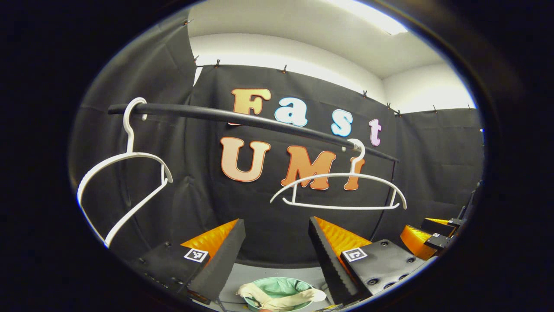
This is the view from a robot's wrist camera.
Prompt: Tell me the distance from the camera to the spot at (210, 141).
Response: approximately 876 mm

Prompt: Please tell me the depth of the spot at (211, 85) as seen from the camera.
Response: approximately 852 mm

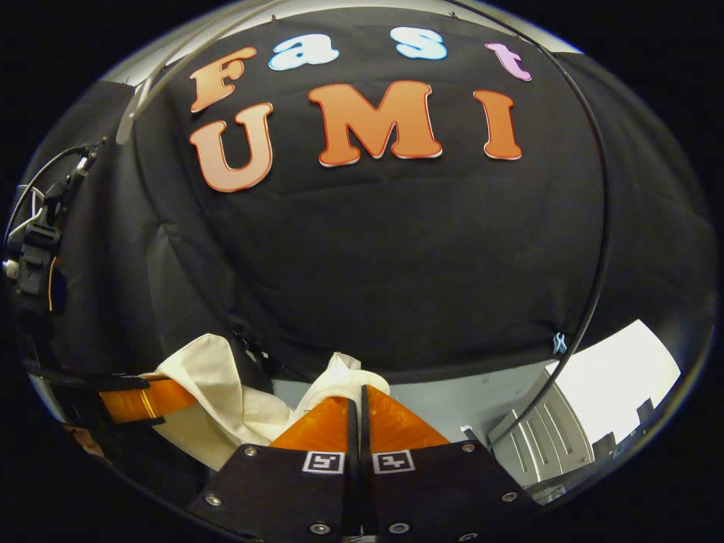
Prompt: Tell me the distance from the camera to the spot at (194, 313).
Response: approximately 706 mm

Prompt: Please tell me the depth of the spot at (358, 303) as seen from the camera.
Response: approximately 776 mm

